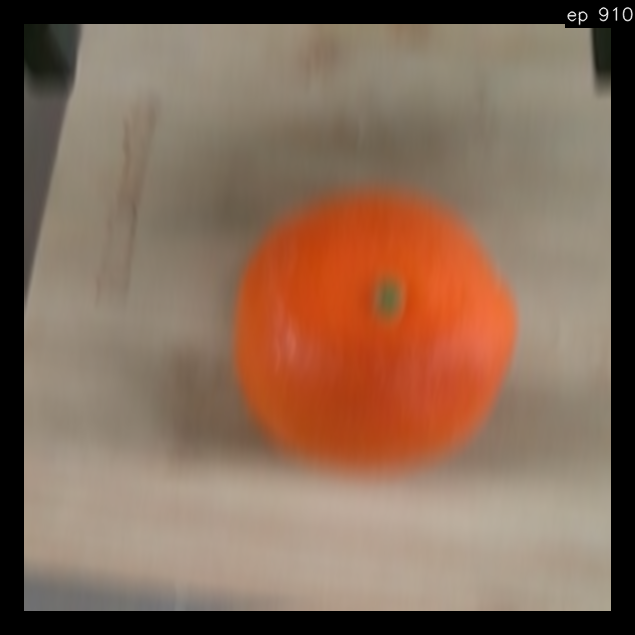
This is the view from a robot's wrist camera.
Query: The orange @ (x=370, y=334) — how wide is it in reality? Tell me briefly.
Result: Close to 7.1 cm.
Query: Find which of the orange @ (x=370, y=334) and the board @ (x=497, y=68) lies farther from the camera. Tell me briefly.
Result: The board lies farther out.
